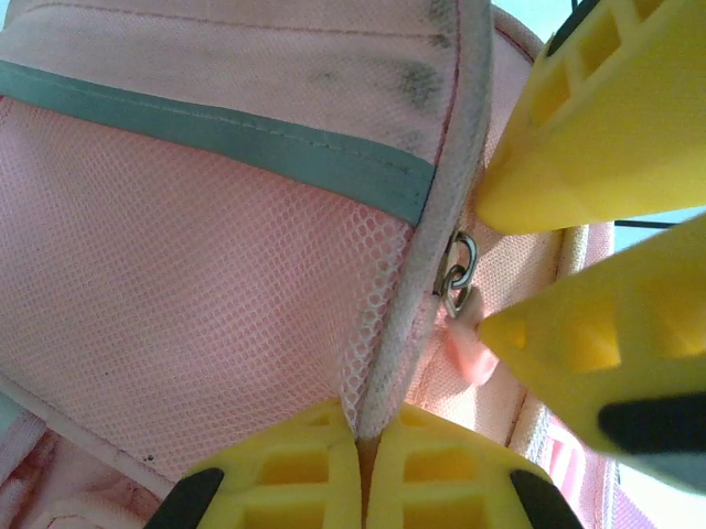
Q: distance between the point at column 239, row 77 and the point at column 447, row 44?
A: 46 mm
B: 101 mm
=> A
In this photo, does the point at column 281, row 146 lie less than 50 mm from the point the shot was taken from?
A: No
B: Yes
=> A
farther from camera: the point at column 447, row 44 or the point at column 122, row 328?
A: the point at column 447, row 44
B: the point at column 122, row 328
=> B
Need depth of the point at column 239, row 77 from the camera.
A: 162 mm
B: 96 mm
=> B
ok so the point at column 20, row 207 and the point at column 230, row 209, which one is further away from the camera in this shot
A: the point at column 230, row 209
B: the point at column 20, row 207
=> B
